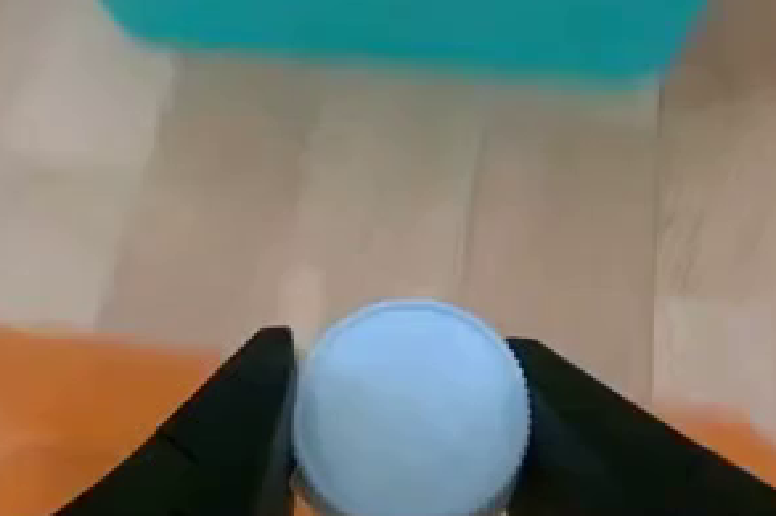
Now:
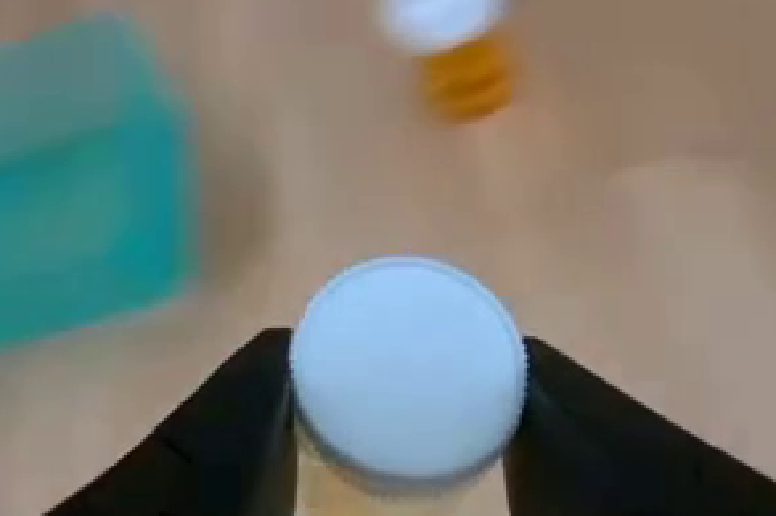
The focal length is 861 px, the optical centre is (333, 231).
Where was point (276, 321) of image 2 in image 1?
out of view
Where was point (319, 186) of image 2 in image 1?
out of view
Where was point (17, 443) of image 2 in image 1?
[298, 210]
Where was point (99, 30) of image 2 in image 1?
out of view
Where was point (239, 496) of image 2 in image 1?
on the gripper
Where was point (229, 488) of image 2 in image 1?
on the gripper
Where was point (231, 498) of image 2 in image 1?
on the gripper
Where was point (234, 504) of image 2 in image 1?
on the gripper
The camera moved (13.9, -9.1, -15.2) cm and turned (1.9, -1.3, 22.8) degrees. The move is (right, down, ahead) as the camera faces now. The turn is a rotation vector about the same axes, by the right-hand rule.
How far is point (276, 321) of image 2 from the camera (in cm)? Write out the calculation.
Same point in image 1: out of view, so can't triangulate
Depth ≈ 37.0 cm
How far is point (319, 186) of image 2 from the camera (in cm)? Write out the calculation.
Same point in image 1: out of view, so can't triangulate
Depth ≈ 39.1 cm
